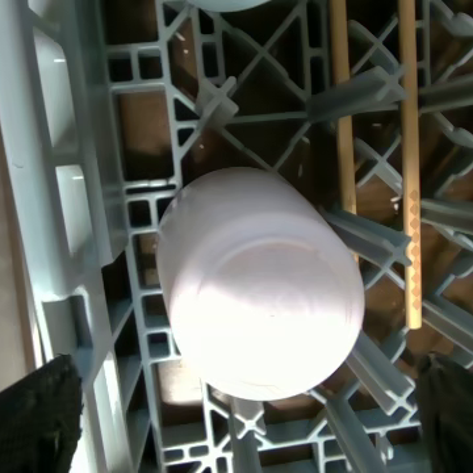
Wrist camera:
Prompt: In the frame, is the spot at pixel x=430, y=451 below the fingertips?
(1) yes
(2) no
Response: 1

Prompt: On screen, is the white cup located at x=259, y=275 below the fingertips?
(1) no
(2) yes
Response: 1

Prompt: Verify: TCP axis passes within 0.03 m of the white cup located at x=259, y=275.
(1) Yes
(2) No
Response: 1

